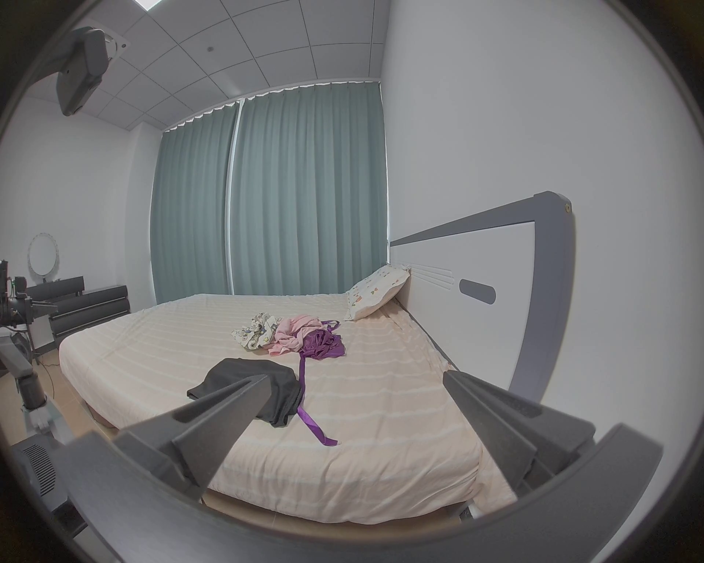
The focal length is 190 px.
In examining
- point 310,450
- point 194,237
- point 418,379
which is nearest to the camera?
point 310,450

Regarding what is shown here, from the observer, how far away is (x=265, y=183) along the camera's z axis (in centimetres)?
185.0

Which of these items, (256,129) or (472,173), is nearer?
(472,173)

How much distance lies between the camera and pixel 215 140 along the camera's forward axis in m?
1.749

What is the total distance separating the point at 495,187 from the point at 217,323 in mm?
1313

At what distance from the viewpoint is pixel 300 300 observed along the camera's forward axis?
151.9cm

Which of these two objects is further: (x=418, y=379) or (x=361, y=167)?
(x=361, y=167)

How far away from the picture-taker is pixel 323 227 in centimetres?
192.7

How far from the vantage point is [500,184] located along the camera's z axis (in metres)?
0.303

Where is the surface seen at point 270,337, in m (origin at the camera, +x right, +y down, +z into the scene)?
(-0.313, 0.213, 0.682)

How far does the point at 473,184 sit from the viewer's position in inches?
15.90

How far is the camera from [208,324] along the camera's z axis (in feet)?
2.989

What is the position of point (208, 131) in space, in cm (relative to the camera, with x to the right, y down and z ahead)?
(-190.4, -201.1, 172.2)

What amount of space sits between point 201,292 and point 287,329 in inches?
82.68

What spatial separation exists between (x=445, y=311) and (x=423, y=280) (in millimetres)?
237

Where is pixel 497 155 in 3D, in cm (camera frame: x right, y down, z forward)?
(30.8, -26.7, 29.1)

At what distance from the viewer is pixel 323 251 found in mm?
1969

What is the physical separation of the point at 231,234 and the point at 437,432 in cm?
241.0

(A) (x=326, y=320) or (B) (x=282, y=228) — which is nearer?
(A) (x=326, y=320)

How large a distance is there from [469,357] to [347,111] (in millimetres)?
2503

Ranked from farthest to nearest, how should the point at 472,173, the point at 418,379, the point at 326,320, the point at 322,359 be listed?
1. the point at 326,320
2. the point at 322,359
3. the point at 418,379
4. the point at 472,173

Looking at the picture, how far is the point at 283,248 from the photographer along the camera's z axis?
1.964 metres

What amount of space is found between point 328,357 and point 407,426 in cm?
36.8
